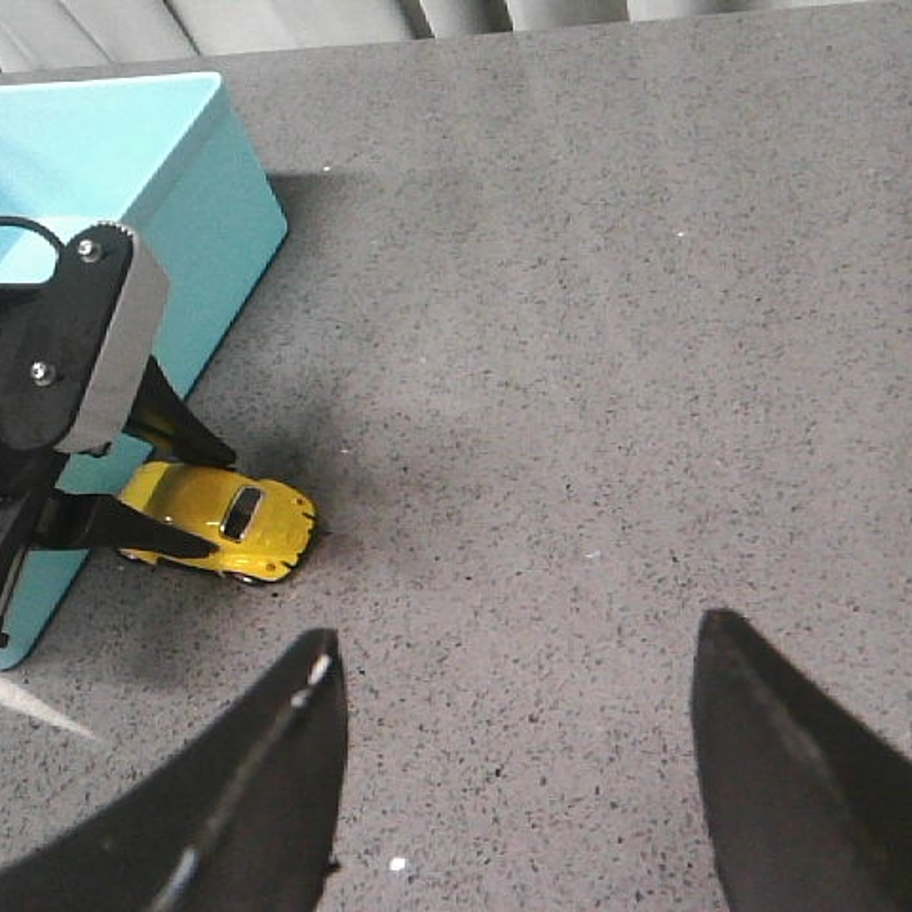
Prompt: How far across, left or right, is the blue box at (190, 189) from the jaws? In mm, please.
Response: Left by 173 millimeters

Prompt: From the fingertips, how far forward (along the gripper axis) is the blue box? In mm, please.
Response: Roughly 401 millimeters

